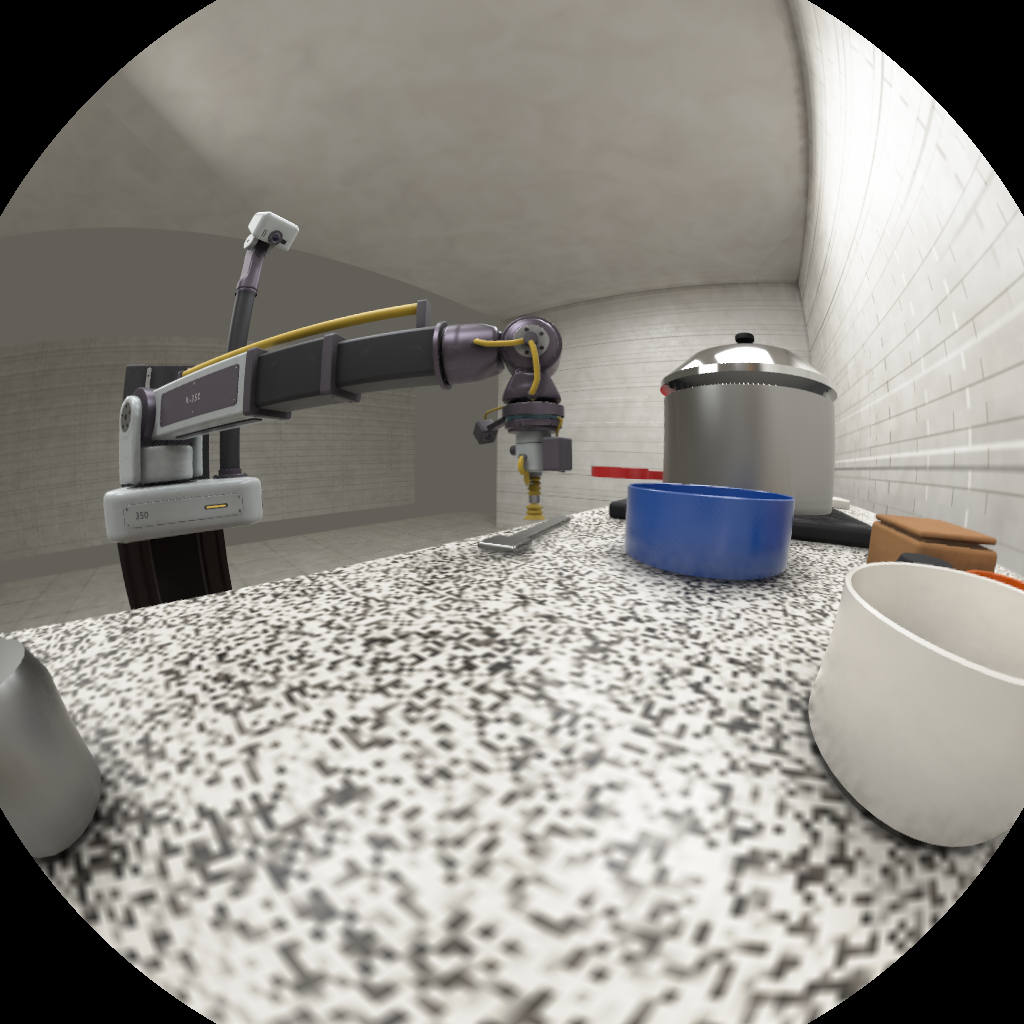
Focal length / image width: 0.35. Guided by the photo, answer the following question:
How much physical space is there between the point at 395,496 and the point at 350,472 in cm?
126.4

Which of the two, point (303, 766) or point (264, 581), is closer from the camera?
point (303, 766)

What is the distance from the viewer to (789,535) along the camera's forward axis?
0.26 meters

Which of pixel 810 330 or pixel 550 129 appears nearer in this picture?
pixel 550 129

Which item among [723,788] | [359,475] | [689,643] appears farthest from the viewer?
[359,475]

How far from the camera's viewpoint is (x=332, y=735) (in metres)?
0.10

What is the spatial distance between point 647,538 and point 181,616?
367 mm

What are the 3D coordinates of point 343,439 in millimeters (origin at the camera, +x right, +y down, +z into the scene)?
(-3355, -1444, 6460)

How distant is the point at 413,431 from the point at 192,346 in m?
5.17

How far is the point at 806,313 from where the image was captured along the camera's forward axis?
2.39m

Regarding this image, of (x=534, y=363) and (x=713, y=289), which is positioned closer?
(x=534, y=363)

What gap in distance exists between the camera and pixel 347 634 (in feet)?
0.56

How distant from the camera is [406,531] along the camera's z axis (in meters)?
4.91

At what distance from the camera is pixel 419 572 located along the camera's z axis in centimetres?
28.6

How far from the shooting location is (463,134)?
1335mm

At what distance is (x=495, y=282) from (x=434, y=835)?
4.56m

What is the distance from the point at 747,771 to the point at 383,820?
0.360 feet

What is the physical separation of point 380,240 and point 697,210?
2853 mm

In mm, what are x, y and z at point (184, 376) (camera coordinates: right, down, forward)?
(-532, -220, 374)

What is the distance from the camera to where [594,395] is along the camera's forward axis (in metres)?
4.18

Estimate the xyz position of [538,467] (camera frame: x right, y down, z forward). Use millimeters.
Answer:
(28, -47, 377)

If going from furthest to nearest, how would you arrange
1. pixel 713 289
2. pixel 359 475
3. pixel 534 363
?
1. pixel 359 475
2. pixel 713 289
3. pixel 534 363

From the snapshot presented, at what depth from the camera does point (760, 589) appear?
232 millimetres
